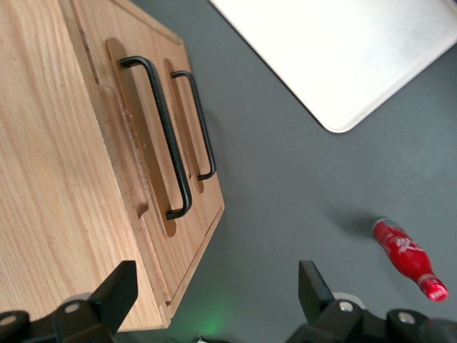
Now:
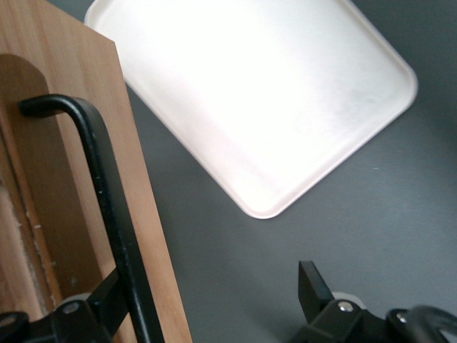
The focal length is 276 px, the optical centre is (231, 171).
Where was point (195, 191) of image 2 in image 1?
[285, 114]
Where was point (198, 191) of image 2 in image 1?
[287, 114]
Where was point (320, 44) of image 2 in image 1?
out of view
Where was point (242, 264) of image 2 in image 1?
[319, 170]
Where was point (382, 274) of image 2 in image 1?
[425, 173]
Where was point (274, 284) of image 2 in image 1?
[343, 184]
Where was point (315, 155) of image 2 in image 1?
[381, 82]
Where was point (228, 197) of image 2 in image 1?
[311, 118]
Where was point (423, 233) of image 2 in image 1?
out of view
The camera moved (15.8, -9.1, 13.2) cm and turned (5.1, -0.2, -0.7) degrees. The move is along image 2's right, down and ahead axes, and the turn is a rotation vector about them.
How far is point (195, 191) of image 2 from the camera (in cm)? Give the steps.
Match in image 1: (285, 114)
Lens distortion: small
Corrected for the turn = (285, 114) rotated by (-5.1, 0.2, 0.7) degrees = (286, 140)
Parallax in x = 286 − 195 = 91 px
Pixels from centre = 286 − 231 = 55 px
Depth = (focal length × move right − pixels from centre × move ahead) ÷ parallax = (276 × 15.8 − 55 × 13.2) ÷ 91 = (4360.8 − 726) ÷ 91 = 3634.8 ÷ 91 = 39.9 cm
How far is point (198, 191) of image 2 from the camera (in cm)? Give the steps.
Match in image 1: (287, 114)
Lens distortion: small
Corrected for the turn = (287, 114) rotated by (-5.1, 0.2, 0.7) degrees = (288, 140)
Parallax in x = 288 − 198 = 90 px
Pixels from centre = 288 − 231 = 57 px
Depth = (focal length × move right − pixels from centre × move ahead) ÷ parallax = (276 × 15.8 − 57 × 13.2) ÷ 90 = (4360.8 − 752.4) ÷ 90 = 3608.4 ÷ 90 = 40.1 cm
